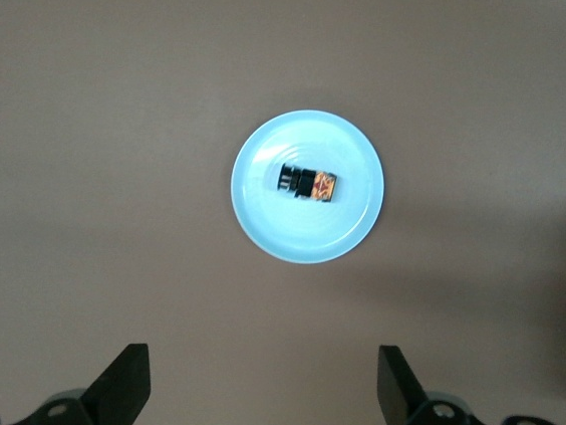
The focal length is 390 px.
[request] The point at <534, 107> — depth? (in inches) Digits only.
[reply] 17.8
[request] Distance of the point at <408, 353> from camera < 10 inches? True or false?
[reply] False.
[request] How far into the scene is the point at <376, 196>, counting from the camera? (in inches) Digits only.
[reply] 18.5
[request] Next, the distance between the point at <118, 20> and the point at <479, 296>. (in inches) Digits only.
[reply] 22.6
[request] How far is the point at <35, 233> from me, looking through this camera? (in inches) Digits only.
[reply] 21.2
[request] The point at <118, 20> is how far from the camera? (in inches) Digits only.
[reply] 19.6
[request] Depth to the point at <479, 296>, please. (in inches) Digits only.
[reply] 18.9
[request] I want to know how far the point at <406, 277> is from the camera. (in inches) Digits only.
[reply] 19.2
